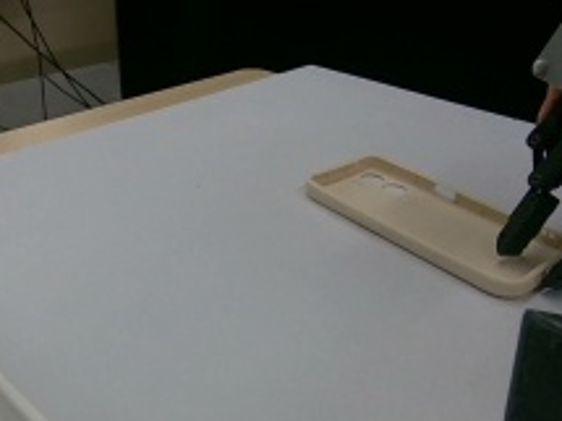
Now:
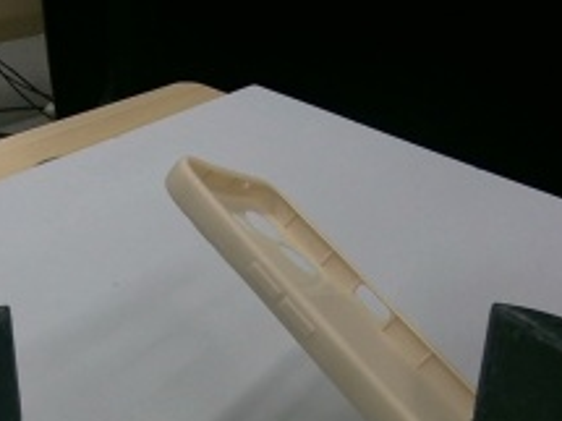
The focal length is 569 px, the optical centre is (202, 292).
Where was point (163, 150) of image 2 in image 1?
[234, 109]
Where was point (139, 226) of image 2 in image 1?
[217, 155]
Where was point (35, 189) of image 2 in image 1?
[130, 133]
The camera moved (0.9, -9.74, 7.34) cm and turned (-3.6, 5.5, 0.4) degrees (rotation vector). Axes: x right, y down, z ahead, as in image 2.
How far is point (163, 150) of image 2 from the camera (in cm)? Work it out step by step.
Match in image 1: (234, 109)
Lens distortion: small
Corrected for the turn = (234, 109) rotated by (3.6, -5.5, -0.4) degrees = (178, 69)
Shift in y = 69 - 150 = -81 px
Pixels from centre = 69 - 292 = -223 px
Depth = (focal length * move down - pixels from centre * move ahead) / shift = (569 * (-9.74) - (-223) * 7.34) / (-81) = (-5542.06 - (-1636.82)) / (-81) = -3905.24 / (-81) = 48.2 cm
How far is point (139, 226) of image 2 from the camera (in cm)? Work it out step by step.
Match in image 1: (217, 155)
Lens distortion: small
Corrected for the turn = (217, 155) rotated by (3.6, -5.5, -0.4) degrees = (161, 116)
Shift in y = 116 - 226 = -110 px
Pixels from centre = 116 - 292 = -176 px
Depth = (focal length * move down - pixels from centre * move ahead) / shift = (569 * (-9.74) - (-176) * 7.34) / (-110) = (-5542.06 - (-1291.84)) / (-110) = -4250.22 / (-110) = 38.6 cm
